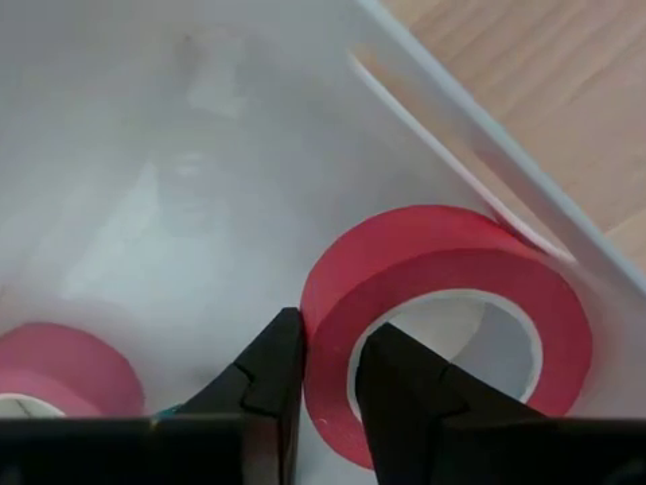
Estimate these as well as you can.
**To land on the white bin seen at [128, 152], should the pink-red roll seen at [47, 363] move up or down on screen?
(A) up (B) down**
(A)

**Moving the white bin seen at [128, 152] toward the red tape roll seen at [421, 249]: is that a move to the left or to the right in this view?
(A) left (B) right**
(B)

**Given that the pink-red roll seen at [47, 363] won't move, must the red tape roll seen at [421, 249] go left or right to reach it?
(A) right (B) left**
(B)

